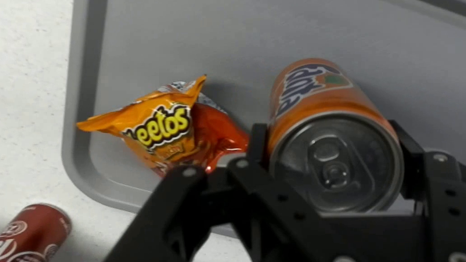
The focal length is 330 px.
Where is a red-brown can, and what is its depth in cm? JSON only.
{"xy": [22, 250], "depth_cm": 31.4}
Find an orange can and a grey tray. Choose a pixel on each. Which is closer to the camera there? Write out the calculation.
Orange can: pixel (335, 152), depth ~ 14.0 cm
Grey tray: pixel (222, 11), depth ~ 27.5 cm
Depths: 14.0 < 27.5
Answer: orange can
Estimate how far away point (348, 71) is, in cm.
29.4
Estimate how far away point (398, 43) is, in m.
0.283
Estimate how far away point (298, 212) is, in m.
0.087
